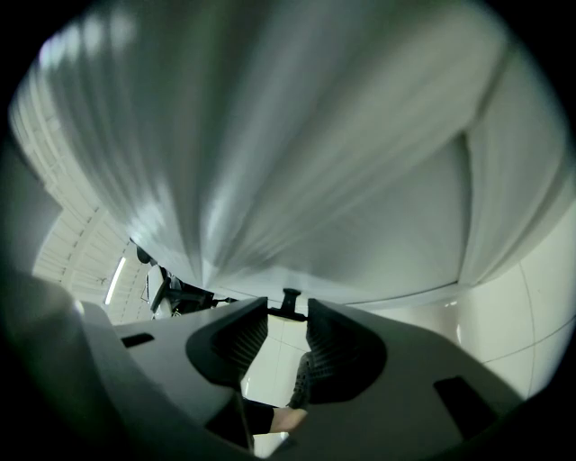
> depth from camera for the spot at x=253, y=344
roughly 7.5 cm
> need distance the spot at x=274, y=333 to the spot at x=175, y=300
roughly 61.5 cm
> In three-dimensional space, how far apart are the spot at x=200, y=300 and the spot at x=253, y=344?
roughly 87.2 cm
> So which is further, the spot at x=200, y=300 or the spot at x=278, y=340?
the spot at x=200, y=300
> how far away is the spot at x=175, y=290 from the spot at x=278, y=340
roughly 64.2 cm
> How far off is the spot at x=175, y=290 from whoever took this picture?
roughly 61.5 cm
